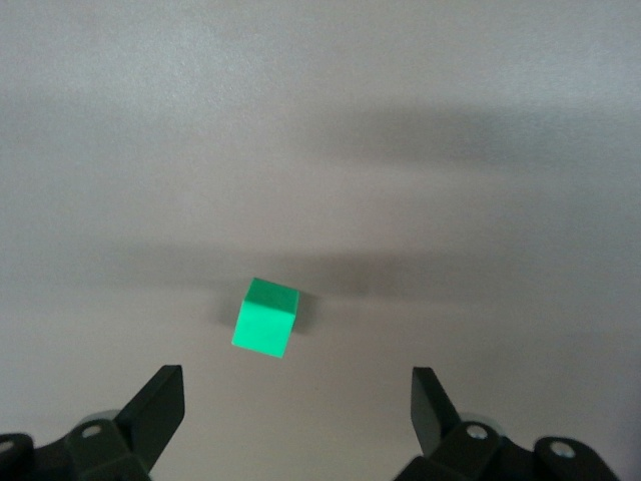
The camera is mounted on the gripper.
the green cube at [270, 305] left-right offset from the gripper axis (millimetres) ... 24 to the left
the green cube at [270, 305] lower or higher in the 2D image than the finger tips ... higher
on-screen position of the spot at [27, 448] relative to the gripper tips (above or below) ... below
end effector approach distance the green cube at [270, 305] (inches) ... 3.5
